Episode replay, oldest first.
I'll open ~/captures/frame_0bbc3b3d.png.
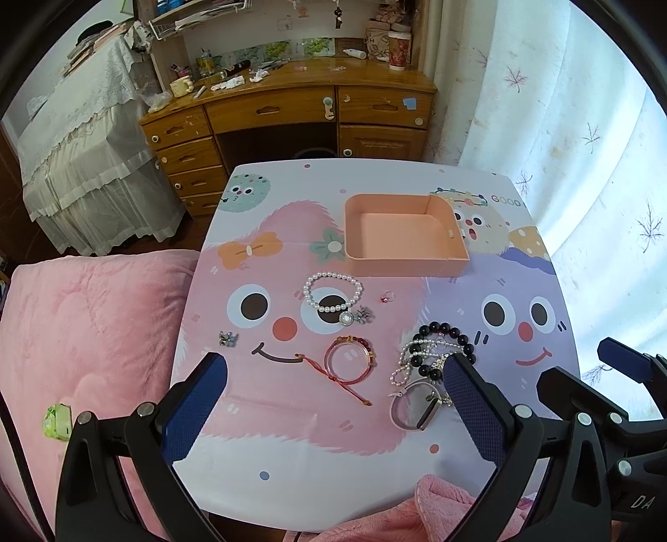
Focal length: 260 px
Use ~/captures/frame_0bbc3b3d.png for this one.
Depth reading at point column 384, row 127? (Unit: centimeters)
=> 79.8
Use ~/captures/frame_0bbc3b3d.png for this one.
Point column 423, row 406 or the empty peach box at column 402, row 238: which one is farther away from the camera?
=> empty peach box at column 402, row 238
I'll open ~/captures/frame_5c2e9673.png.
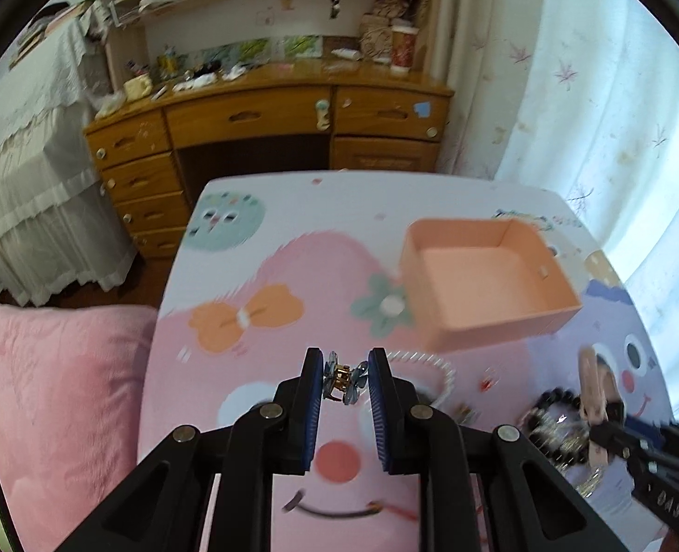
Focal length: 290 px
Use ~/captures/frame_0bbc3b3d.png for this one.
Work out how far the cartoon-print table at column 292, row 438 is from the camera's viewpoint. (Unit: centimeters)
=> 26.8
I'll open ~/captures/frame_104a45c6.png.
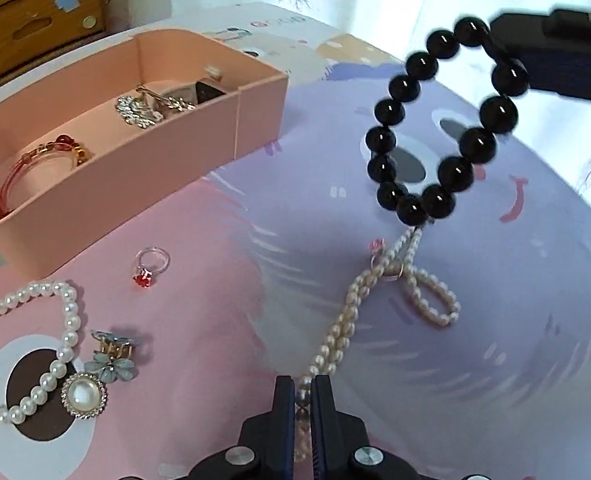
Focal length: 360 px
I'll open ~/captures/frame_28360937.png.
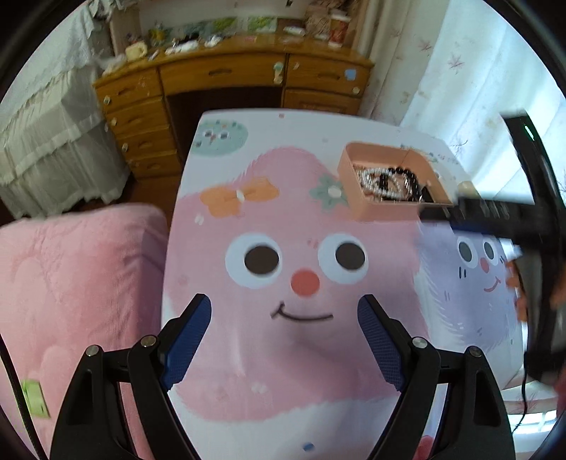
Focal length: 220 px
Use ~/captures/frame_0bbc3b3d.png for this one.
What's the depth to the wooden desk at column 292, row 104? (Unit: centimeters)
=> 72.9
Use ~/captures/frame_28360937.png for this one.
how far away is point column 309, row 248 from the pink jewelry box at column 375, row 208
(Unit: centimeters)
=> 10.2
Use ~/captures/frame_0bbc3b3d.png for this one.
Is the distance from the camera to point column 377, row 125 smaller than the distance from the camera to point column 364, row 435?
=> no
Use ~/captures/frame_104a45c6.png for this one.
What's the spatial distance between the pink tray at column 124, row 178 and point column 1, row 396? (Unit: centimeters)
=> 11.7
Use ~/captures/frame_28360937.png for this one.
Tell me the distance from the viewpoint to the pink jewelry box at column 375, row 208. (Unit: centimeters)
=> 26.5
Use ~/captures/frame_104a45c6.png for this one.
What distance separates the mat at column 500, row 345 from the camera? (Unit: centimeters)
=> 16.1
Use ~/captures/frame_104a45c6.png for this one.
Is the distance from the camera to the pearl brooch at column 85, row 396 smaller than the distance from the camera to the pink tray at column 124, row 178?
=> yes
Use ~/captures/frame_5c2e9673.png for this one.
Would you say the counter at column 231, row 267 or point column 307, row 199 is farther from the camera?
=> point column 307, row 199
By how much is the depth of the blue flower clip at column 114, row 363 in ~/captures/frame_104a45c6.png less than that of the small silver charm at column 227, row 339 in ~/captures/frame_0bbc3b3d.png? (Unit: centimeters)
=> 21.0
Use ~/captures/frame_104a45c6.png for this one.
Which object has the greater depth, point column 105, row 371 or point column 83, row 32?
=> point column 83, row 32
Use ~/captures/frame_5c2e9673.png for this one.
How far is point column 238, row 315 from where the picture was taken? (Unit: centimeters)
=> 25.2
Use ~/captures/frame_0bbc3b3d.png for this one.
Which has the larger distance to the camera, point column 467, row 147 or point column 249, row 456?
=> point column 467, row 147
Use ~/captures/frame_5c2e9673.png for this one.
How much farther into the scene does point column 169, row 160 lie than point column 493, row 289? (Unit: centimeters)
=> 45.2
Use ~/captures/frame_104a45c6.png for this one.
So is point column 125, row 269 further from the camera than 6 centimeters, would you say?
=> yes
